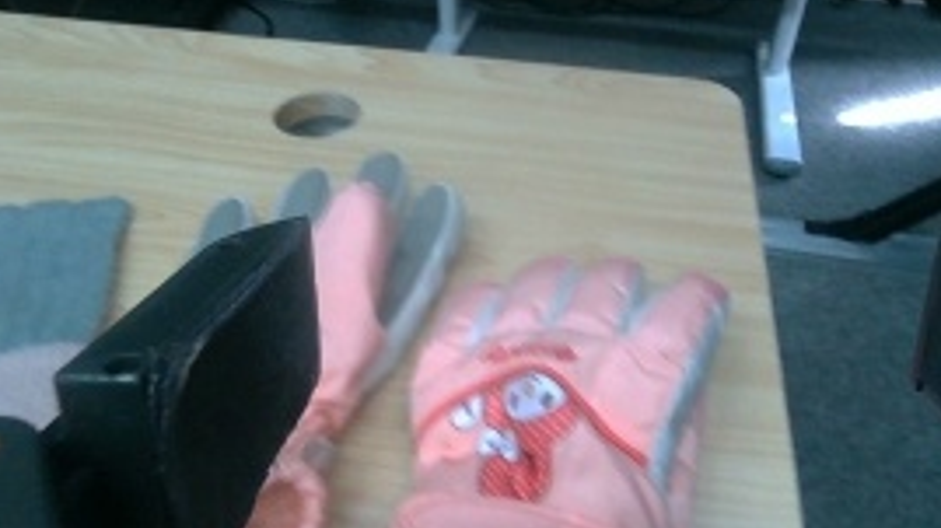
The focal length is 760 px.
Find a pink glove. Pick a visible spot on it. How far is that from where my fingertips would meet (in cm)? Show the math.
Where the fingertips would meet: pixel (601, 271), depth: about 11.2 cm
Pink glove: pixel (543, 515), depth: about 20.4 cm
Ahead = object depth - fingertip depth = 20.4 - 11.2 = 9.2 cm
Right of the fingertips: about -0.8 cm
Down from the fingertips: about 7.1 cm
Total distance = sqrt(ahead^2 + right^2 + down^2) = sqrt(9.2^2 + (-0.8)^2 + 7.1^2) = 11.6 cm
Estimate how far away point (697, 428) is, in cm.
26.4
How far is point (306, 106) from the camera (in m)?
0.454
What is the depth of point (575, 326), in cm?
27.0
